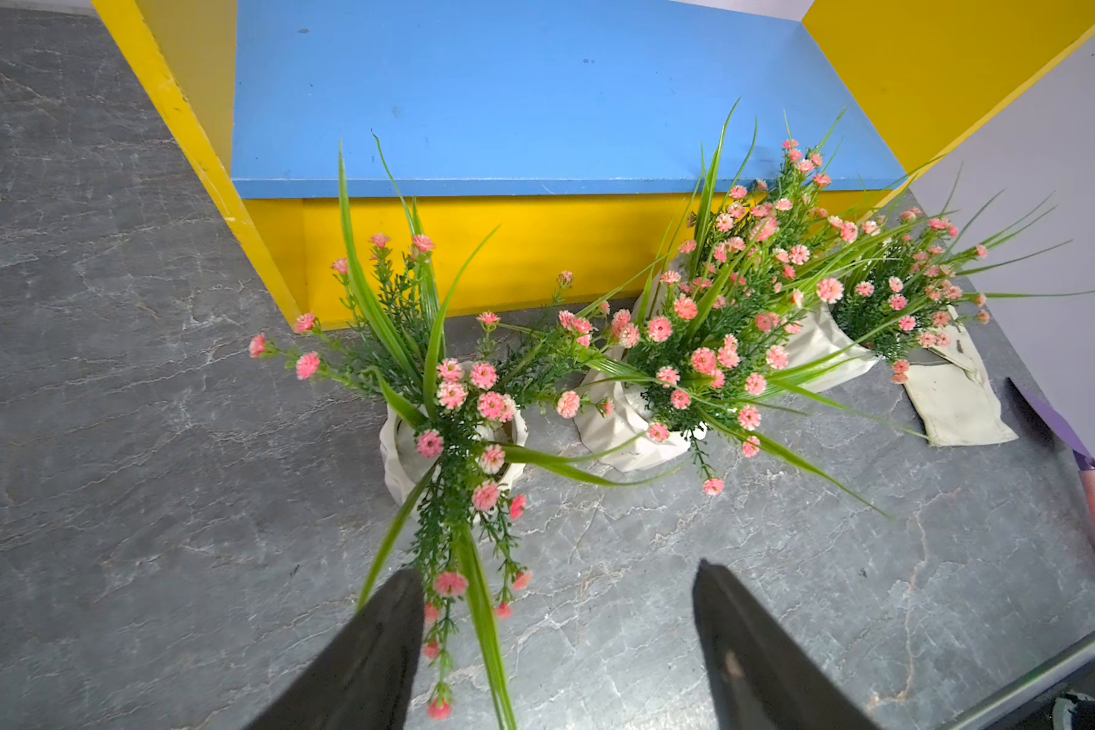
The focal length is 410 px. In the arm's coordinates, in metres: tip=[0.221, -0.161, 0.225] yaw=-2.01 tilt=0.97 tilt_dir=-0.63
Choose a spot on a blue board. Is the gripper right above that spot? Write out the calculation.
Blue board: pixel (561, 97)
Spot straight below the gripper: (468, 587)
Offset right in the picture ≈ 0.025 m
Offset up in the picture ≈ 0.277 m
Picture right, in the arm's axes = (cos(yaw), sin(yaw)) = (cos(-2.01), sin(-2.01)) = (-0.425, -0.905)
Picture up, in the arm's axes = (-sin(yaw), cos(yaw)) = (0.905, -0.425)
Move = offset right × picture right + offset up × picture up = 0.025 × (-0.425, -0.905) + 0.277 × (0.905, -0.425) = (0.240, -0.140) m
New position = tip + move = (0.221, -0.161) + (0.240, -0.140) = (0.461, -0.301) m
Distance to move = √(0.240² + (-0.140)²) = 0.278 m
Lined up (within 0.02 m)? 0.278 ≥ 0.02, so no
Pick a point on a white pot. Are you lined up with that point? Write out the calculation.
White pot: pixel (821, 338)
Spot straight below the gripper: (468, 587)
Offset right in the picture ≈ 0.283 m
Offset up in the picture ≈ 0.181 m
Picture right, in the arm's axes = (cos(yaw), sin(yaw)) = (cos(-2.01), sin(-2.01)) = (-0.425, -0.905)
Picture up, in the arm's axes = (-sin(yaw), cos(yaw)) = (0.905, -0.425)
Move = offset right × picture right + offset up × picture up = 0.283 × (-0.425, -0.905) + 0.181 × (0.905, -0.425) = (0.044, -0.333) m
New position = tip + move = (0.221, -0.161) + (0.044, -0.333) = (0.265, -0.494) m
Distance to move = √(0.044² + (-0.333)²) = 0.336 m
Lined up (within 0.02 m)? 0.336 ≥ 0.02, so no
